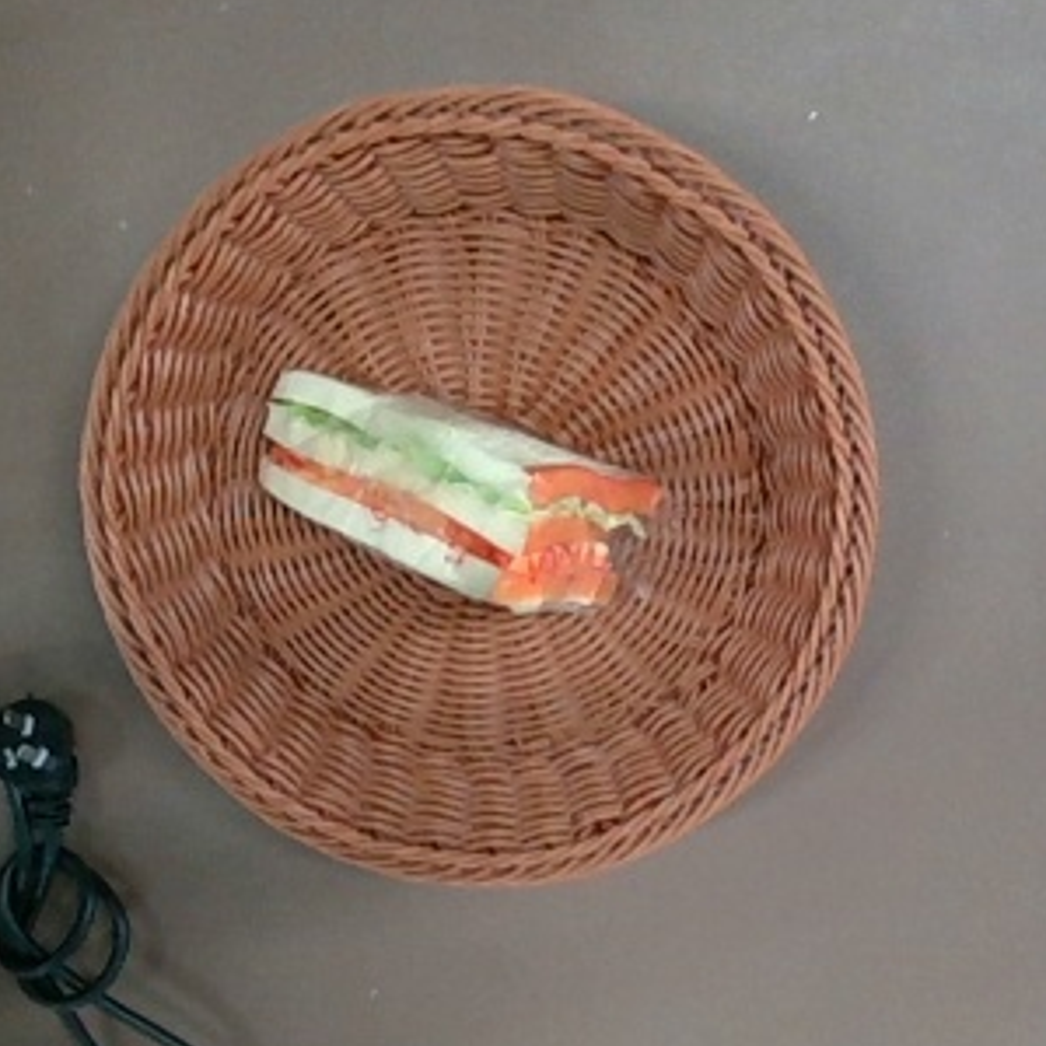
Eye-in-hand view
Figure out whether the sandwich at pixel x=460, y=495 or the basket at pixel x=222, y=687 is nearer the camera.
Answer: Looks like the sandwich.
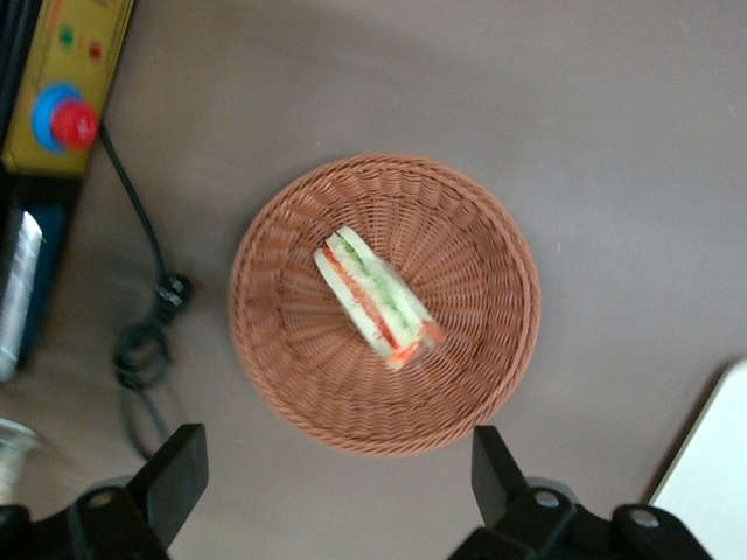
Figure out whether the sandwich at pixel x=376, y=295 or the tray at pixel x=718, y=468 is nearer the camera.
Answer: Looks like the sandwich.
